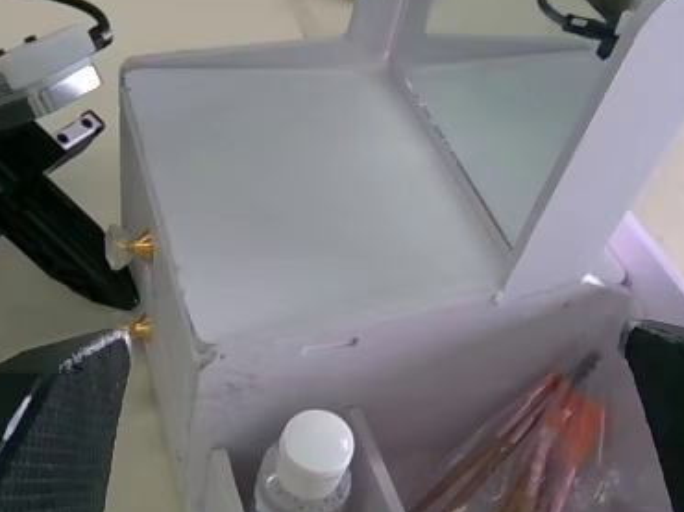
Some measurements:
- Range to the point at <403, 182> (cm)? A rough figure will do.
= 31
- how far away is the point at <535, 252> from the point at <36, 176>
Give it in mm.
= 218
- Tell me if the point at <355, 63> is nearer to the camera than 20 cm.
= no
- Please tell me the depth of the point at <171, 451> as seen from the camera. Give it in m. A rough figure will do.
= 0.32
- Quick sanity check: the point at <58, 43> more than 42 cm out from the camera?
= no
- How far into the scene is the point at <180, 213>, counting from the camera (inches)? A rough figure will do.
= 11
